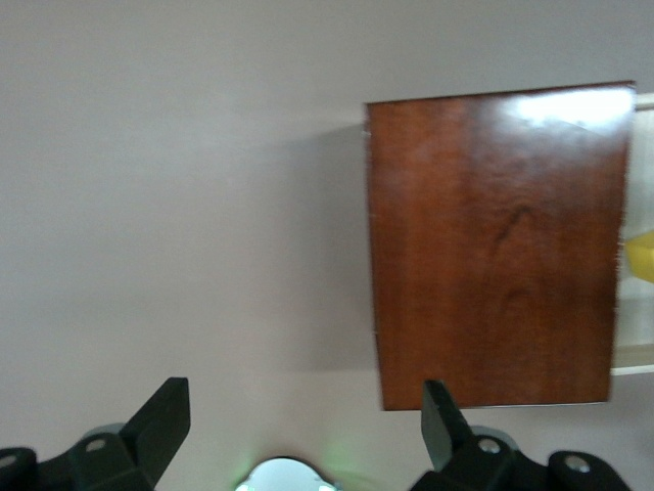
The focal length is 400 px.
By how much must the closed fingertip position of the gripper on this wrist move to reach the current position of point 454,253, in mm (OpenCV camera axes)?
(141, -59, 254)

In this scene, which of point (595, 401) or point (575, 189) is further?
point (595, 401)

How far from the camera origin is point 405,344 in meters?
0.444

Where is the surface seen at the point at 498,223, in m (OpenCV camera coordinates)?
(0.174, -0.027, 0.408)

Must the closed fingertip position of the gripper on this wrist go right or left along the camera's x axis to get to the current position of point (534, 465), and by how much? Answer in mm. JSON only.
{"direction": "right", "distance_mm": 65}

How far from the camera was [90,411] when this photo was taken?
0.745 meters

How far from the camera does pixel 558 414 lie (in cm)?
67.9

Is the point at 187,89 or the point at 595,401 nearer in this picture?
the point at 595,401

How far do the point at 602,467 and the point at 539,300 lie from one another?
36.4cm

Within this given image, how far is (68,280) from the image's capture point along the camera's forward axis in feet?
2.268

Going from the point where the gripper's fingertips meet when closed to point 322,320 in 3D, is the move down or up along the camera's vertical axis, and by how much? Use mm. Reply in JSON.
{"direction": "down", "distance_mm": 58}

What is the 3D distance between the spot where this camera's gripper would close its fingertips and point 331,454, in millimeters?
646

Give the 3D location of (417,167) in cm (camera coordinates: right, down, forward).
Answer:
(8.9, -8.4, 40.3)

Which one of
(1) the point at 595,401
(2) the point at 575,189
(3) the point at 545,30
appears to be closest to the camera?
(2) the point at 575,189

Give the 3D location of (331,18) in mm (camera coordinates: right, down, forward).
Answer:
(2, -336, 573)

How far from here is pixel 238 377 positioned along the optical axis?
0.708 metres

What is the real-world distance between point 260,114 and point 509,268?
42.1 centimetres

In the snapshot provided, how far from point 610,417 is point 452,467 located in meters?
0.770

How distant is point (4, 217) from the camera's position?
0.674 meters

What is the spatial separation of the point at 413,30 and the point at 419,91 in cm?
8.5

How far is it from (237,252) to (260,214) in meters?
0.075

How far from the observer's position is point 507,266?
417 millimetres

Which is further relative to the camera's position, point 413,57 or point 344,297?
point 344,297

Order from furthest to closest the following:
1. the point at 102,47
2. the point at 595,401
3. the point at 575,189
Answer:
the point at 102,47
the point at 595,401
the point at 575,189

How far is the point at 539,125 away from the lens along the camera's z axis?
38.6cm

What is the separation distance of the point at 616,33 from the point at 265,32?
1.637ft

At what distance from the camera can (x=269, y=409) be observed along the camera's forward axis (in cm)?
71.7
